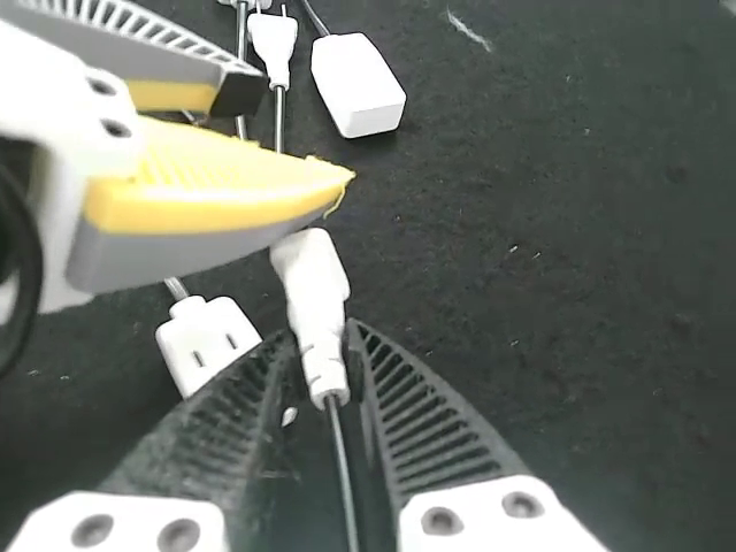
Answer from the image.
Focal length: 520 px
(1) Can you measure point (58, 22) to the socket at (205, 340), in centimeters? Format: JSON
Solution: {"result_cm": 10.4}
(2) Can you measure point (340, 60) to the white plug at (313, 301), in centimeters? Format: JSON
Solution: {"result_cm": 15.4}
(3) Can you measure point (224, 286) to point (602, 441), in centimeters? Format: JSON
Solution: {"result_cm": 16.0}
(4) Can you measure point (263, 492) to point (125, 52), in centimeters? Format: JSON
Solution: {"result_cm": 9.7}
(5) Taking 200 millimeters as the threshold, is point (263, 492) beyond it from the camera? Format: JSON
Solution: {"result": false}
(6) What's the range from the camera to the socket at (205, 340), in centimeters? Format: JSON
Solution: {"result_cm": 17.8}
